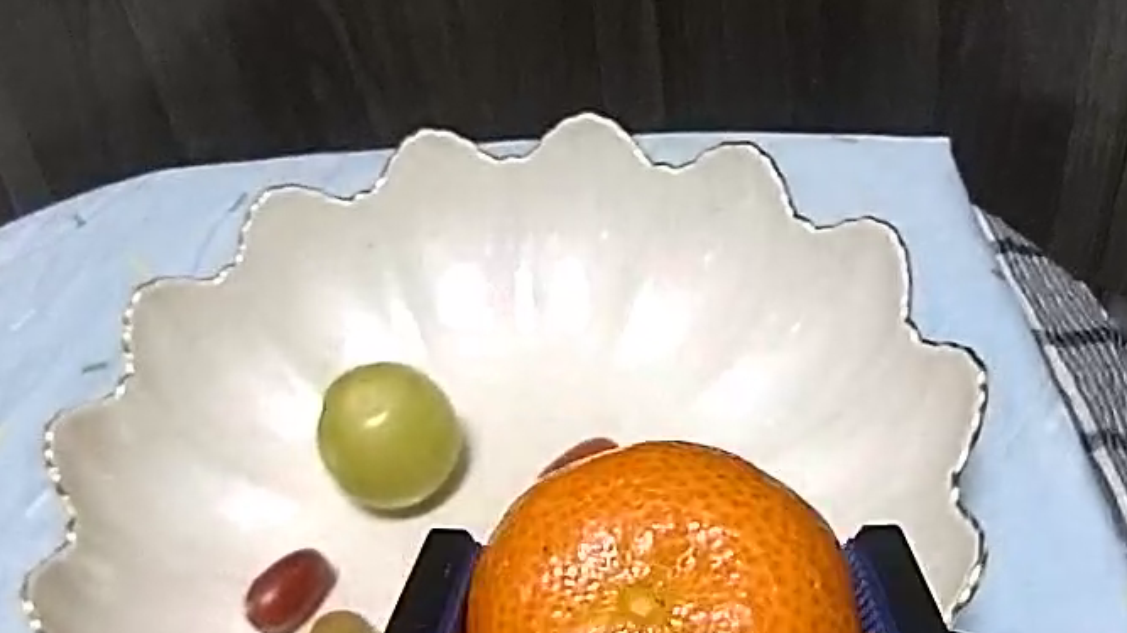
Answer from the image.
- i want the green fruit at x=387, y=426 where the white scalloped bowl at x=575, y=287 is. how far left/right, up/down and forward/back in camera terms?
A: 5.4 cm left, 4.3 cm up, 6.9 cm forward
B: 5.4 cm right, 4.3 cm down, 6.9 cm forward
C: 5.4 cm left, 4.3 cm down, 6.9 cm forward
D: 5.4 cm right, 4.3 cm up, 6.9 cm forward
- D: 5.4 cm right, 4.3 cm up, 6.9 cm forward
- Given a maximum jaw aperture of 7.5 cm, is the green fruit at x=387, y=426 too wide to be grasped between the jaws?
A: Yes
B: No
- B: No
